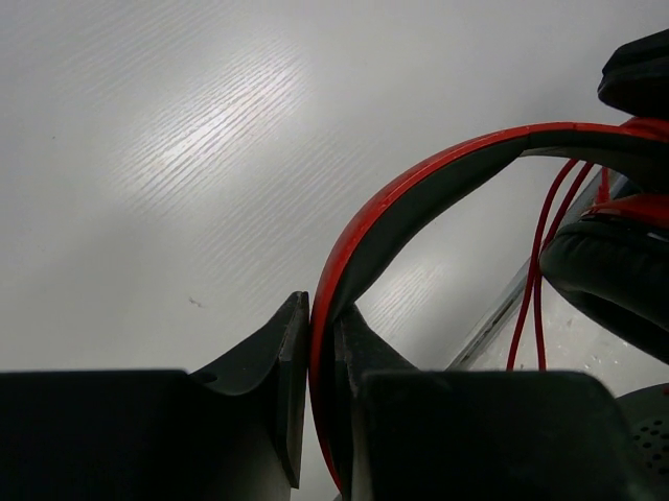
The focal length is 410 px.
Input: Which has more distance from the camera: pixel 102,76 or pixel 317,71?
Output: pixel 317,71
Input: If you measured straight from pixel 419,132 to pixel 445,270 with a ruler, what would you get?
Output: 12.8 cm
Input: How far away from the viewer does pixel 370,191 sit?
Output: 35.1 cm
Input: Depth reading at pixel 536,360?
Output: 38.7 cm
Input: From this vantage point, how far off is pixel 445,270?
Output: 36.8 cm
Input: What's the camera depth reading for pixel 502,292?
Output: 38.4 cm
Input: How far is pixel 419,132 from me, looking through this camera?
Output: 36.9 cm
Input: Now find how far pixel 370,191 is from pixel 536,360.
Output: 22.7 cm
